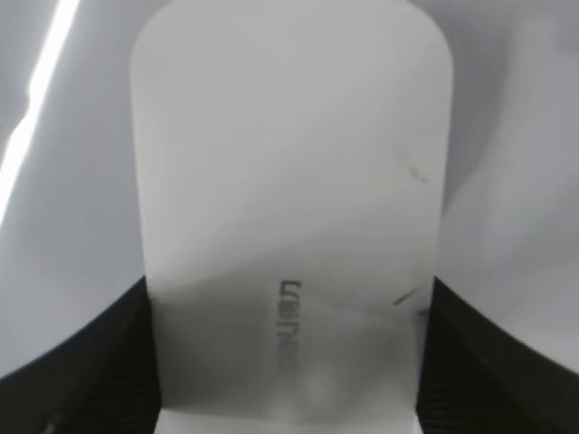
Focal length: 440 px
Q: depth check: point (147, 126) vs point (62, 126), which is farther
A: point (62, 126)
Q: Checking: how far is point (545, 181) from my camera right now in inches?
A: 4.3
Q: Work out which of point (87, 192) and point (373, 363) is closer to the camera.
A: point (373, 363)
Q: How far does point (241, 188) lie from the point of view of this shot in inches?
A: 3.5
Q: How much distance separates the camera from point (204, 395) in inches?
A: 4.0
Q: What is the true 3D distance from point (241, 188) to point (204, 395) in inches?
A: 1.9
